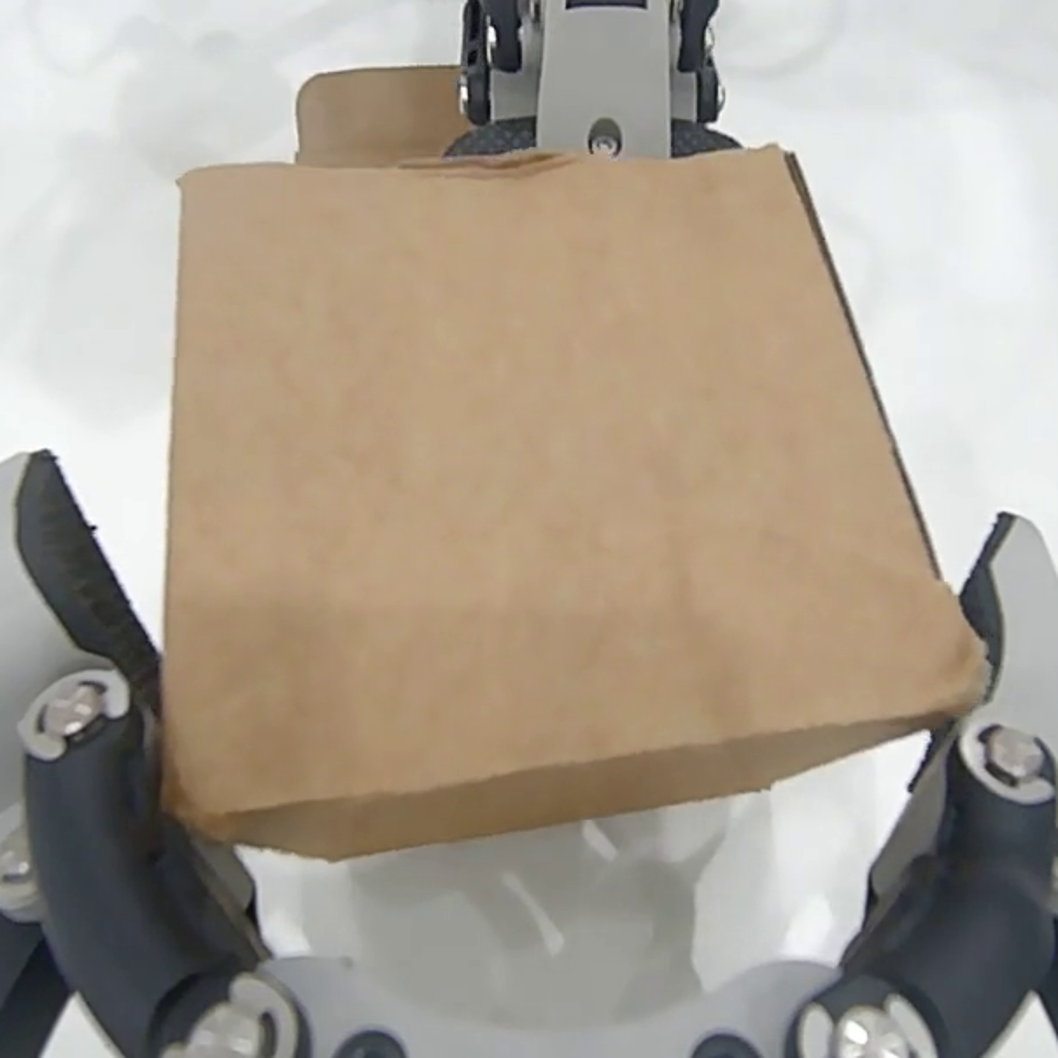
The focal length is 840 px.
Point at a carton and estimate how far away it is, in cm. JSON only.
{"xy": [521, 472], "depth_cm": 9.3}
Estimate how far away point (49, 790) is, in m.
0.072
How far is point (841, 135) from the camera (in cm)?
23.7
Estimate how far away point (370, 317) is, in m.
0.100
